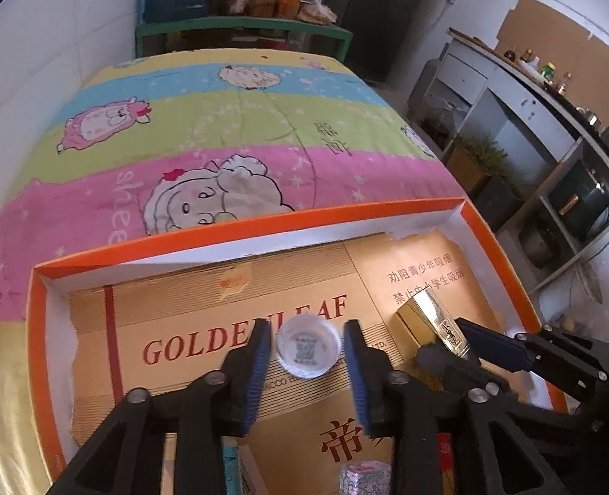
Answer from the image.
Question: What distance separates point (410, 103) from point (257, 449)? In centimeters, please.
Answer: 194.8 centimeters

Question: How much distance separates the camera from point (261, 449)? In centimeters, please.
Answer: 9.3 centimeters

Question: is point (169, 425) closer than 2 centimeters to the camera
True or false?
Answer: false

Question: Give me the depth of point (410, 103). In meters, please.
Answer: 1.535 meters

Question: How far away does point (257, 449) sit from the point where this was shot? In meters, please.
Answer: 0.092 meters

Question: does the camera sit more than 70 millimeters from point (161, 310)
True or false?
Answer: true

